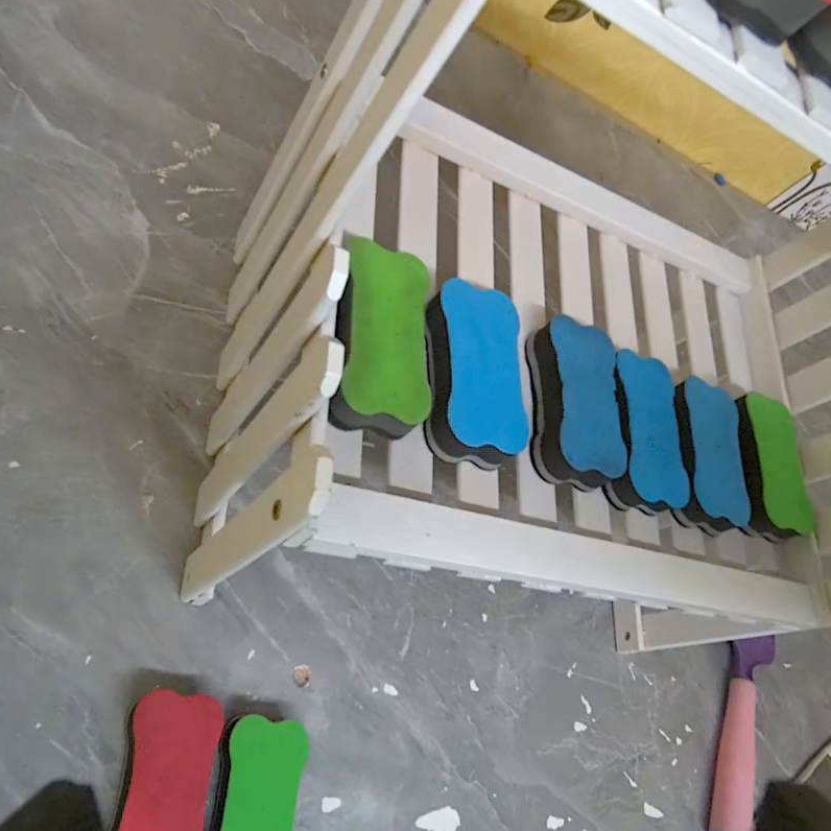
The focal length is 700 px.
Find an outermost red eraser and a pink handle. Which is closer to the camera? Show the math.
Outermost red eraser: pixel (179, 721), depth ≈ 30.8 cm
Pink handle: pixel (729, 826), depth ≈ 44.5 cm
Comparison: 30.8 < 44.5
Answer: outermost red eraser
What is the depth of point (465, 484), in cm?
28.5
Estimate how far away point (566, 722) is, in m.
0.431
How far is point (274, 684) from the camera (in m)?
0.351
